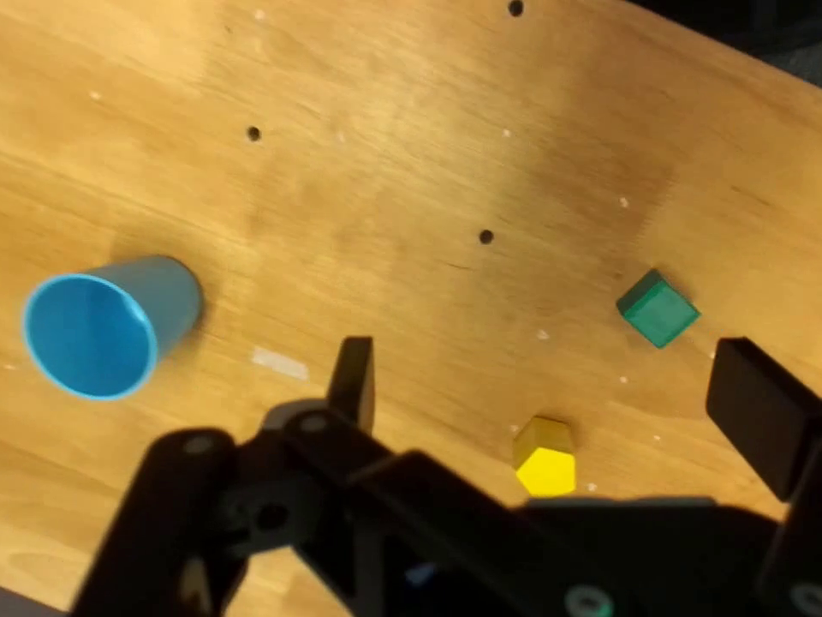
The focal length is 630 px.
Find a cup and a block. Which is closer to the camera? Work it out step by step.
Cup: at (111, 314), depth ≈ 41.9 cm
Block: at (656, 309), depth ≈ 37.4 cm
Depths: 37.4 < 41.9
Answer: block
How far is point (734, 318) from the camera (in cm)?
39.3
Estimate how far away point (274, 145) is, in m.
0.395
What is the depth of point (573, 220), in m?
0.386
